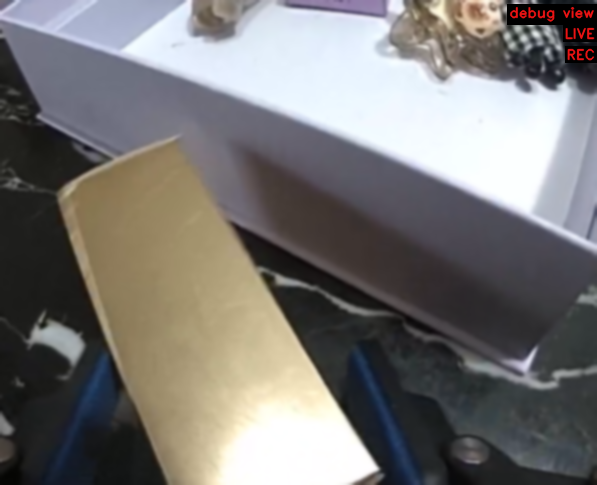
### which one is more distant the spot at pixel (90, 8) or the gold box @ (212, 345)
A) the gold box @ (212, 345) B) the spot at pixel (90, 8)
B

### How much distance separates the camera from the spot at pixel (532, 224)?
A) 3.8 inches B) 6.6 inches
A

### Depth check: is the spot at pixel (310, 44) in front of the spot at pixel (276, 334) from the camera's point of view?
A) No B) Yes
A

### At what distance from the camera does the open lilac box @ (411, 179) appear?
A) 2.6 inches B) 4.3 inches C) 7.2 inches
B

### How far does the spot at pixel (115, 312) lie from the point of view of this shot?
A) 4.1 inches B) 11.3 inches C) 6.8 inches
A

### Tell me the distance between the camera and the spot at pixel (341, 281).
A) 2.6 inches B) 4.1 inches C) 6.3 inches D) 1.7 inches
C

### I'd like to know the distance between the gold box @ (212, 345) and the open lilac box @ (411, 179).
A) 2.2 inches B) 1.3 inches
A

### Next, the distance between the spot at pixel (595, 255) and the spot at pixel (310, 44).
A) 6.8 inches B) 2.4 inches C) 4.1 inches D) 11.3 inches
A

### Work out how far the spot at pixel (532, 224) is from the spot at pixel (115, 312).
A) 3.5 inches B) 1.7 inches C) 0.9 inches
A

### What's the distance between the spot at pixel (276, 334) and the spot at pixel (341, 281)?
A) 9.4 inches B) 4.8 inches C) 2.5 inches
C

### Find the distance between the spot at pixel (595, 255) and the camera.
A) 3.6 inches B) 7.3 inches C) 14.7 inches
A

